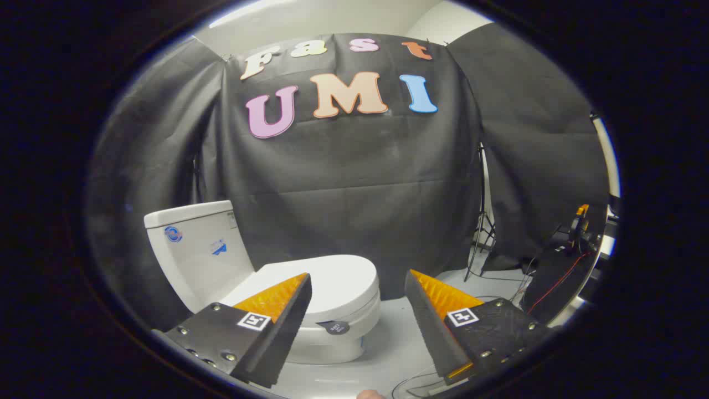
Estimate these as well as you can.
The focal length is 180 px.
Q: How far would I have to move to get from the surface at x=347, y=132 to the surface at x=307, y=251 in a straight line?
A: 0.698 m
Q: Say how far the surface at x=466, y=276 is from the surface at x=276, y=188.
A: 1.206 m
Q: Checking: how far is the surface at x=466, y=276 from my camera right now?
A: 0.888 m
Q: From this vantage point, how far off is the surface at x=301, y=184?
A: 0.825 m
